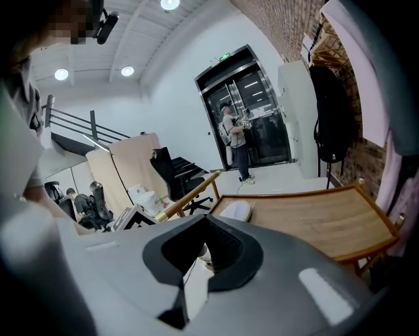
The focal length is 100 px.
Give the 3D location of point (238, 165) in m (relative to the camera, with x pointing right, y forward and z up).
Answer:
(0.627, 1.964, 0.038)

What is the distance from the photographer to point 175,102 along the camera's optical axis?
3.286m

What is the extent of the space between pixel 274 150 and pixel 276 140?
250mm

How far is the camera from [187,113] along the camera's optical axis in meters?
3.199

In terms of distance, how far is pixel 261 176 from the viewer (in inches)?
79.80

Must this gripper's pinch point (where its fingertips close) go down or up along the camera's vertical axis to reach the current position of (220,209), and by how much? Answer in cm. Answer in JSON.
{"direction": "down", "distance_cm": 14.0}

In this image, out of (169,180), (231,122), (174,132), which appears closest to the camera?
(169,180)

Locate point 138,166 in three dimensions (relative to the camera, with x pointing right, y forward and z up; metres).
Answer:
(-1.735, 2.202, 0.014)

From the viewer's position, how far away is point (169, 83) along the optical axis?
3096 mm

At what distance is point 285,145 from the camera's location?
6.821ft

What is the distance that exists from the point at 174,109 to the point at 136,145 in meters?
2.160

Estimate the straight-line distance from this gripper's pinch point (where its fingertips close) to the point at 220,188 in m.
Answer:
2.164

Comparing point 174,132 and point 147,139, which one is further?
point 174,132

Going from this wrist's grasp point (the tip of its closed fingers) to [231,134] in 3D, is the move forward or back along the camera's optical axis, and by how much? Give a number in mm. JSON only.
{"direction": "forward", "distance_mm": 1640}

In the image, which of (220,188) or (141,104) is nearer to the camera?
(220,188)

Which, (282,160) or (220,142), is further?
(220,142)

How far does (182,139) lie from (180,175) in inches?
111.69

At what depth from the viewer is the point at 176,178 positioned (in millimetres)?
1176

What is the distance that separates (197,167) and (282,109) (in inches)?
122.00

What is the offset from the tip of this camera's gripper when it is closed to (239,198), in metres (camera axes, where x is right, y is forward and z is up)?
(0.165, 0.346, -0.100)

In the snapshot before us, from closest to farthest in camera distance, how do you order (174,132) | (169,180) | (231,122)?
(169,180), (231,122), (174,132)

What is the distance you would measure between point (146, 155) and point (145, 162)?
0.195 metres

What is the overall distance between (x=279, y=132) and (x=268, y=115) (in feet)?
1.690

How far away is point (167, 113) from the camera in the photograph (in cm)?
364.9

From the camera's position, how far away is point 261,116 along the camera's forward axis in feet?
7.291

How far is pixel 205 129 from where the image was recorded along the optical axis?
3.074 meters

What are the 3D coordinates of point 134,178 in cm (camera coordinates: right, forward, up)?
(-179.6, 211.4, -27.8)
